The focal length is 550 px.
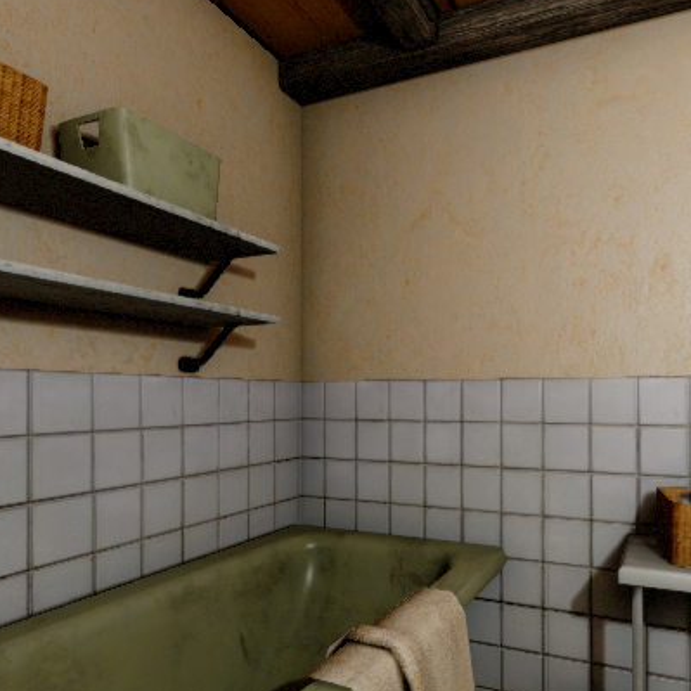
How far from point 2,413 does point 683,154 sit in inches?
91.9

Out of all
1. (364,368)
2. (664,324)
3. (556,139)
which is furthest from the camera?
(364,368)

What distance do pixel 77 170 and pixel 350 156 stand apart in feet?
4.86

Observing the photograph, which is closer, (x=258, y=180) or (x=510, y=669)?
(x=510, y=669)

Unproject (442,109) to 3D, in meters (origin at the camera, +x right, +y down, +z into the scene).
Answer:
(0.44, -1.01, 2.47)

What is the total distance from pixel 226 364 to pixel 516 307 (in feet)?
3.94

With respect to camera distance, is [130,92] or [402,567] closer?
[130,92]

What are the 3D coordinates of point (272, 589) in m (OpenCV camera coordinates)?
(-0.28, 1.00, 2.24)

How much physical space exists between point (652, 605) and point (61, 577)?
198cm

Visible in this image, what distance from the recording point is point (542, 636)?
203 cm

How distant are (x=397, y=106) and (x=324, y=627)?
2.28 metres

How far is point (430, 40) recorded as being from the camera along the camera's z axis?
2.31m

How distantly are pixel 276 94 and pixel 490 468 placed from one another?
1933mm

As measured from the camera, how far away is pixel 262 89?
8.62ft

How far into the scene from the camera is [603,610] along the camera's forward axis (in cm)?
192

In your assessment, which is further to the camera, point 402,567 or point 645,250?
point 402,567

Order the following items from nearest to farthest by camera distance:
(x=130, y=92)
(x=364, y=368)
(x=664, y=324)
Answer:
(x=664, y=324) → (x=130, y=92) → (x=364, y=368)

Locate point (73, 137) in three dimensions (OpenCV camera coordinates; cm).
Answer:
(-73, -56, 173)

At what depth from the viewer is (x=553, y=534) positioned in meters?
2.05

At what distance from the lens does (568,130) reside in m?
2.17

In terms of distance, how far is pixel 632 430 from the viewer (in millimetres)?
1930

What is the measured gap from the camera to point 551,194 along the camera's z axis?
2.18 meters

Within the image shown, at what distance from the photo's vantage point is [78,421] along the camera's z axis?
5.89ft
